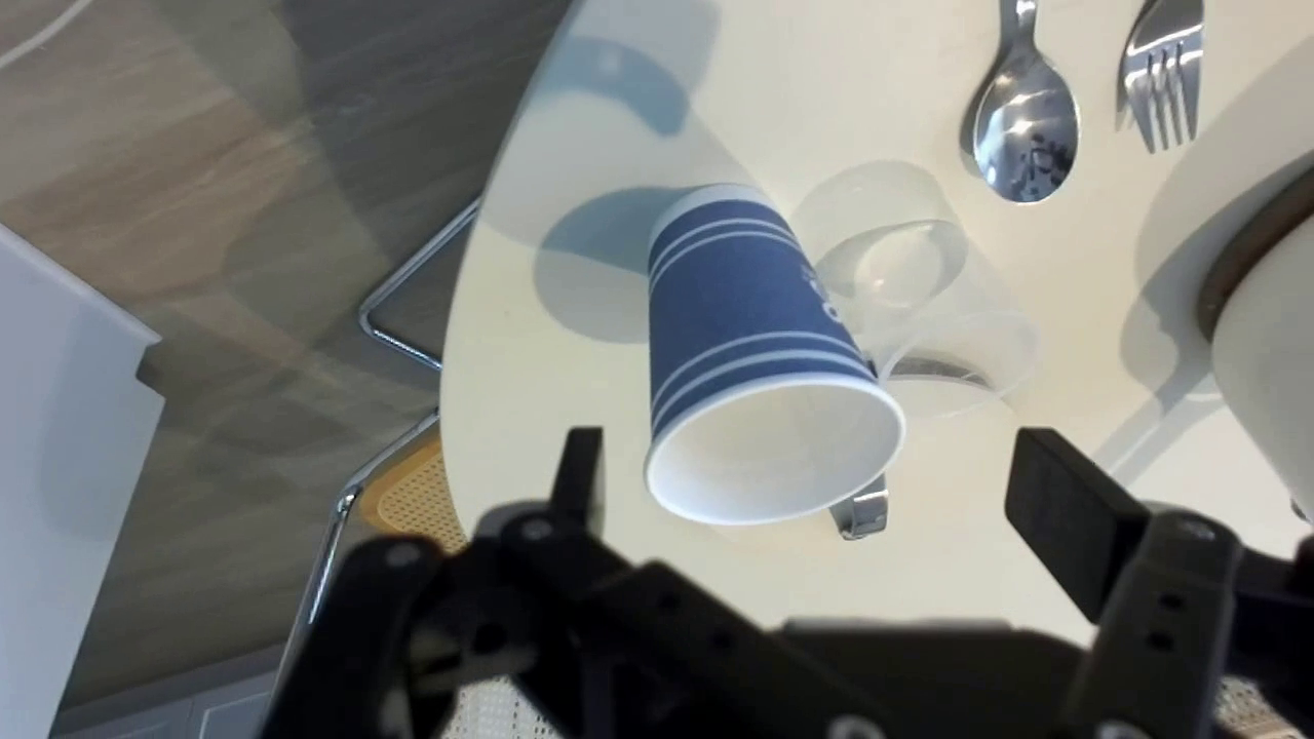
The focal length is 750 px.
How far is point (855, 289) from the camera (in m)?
0.37
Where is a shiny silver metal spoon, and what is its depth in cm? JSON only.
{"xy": [1027, 128], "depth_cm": 28.7}
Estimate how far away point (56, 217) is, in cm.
121.0
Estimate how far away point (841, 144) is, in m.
0.30
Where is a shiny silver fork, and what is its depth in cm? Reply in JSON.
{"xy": [1166, 83], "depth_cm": 28.8}
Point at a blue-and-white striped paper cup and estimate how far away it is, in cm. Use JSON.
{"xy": [740, 298], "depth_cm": 26.3}
